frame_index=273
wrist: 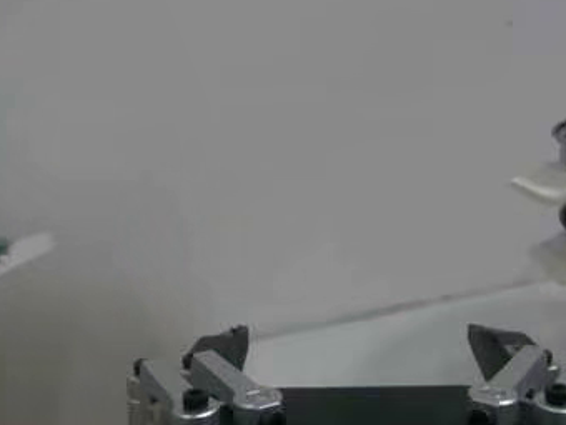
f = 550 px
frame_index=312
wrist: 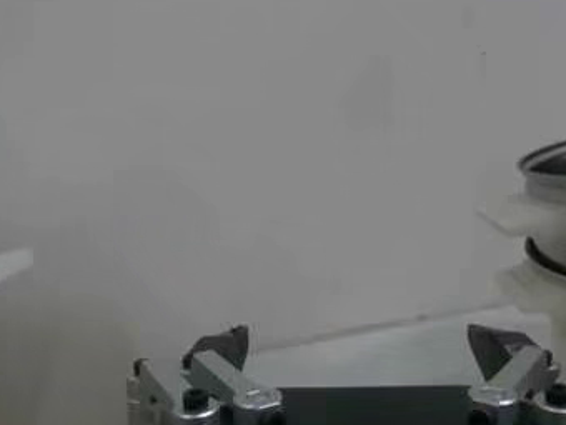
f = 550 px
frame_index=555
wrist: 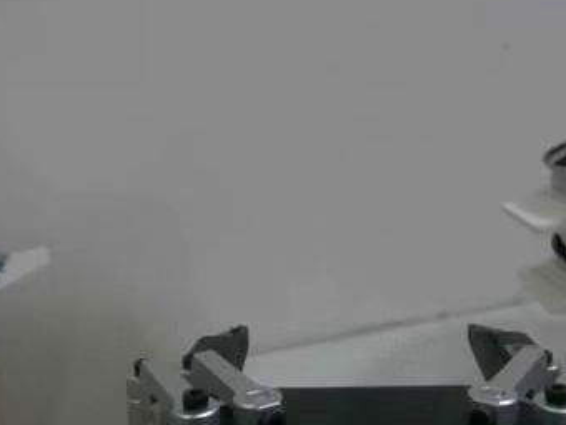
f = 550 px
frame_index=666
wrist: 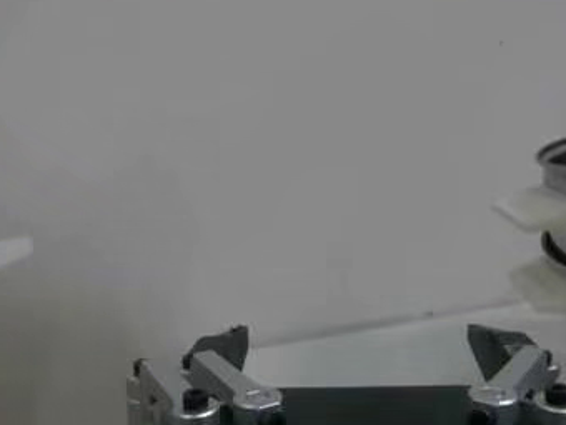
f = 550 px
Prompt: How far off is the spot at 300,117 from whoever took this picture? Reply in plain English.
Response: The depth is 68.5 centimetres.

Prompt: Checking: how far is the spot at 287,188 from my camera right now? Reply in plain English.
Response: The depth is 70.5 centimetres.

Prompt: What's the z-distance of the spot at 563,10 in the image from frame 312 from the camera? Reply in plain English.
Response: I'd estimate 63.6 centimetres.

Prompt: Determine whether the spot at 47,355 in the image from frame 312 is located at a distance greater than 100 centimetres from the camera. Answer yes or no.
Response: no

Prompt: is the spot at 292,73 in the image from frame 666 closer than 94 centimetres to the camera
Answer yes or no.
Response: yes

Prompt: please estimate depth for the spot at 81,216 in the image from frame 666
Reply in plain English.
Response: Around 75.6 centimetres.

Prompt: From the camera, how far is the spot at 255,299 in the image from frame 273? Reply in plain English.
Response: Close to 75.1 centimetres.

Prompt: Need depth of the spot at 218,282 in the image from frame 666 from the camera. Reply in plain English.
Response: 74.4 centimetres, roughly.

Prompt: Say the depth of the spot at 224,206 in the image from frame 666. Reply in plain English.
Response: Maybe 72.3 centimetres.

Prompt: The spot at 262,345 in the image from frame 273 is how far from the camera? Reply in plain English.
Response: About 71.7 centimetres from the camera.

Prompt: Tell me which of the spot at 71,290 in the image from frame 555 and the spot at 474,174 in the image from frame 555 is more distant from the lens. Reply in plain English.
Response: The spot at 71,290 in the image from frame 555, by depth.

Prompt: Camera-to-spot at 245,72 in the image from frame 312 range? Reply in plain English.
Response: About 70.3 centimetres from the camera.

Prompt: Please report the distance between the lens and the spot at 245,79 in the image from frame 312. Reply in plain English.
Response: Close to 70.5 centimetres.

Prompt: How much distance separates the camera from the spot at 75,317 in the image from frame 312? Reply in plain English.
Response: Around 80.0 centimetres.

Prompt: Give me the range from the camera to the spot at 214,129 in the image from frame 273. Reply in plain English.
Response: Estimated at 71.3 centimetres.

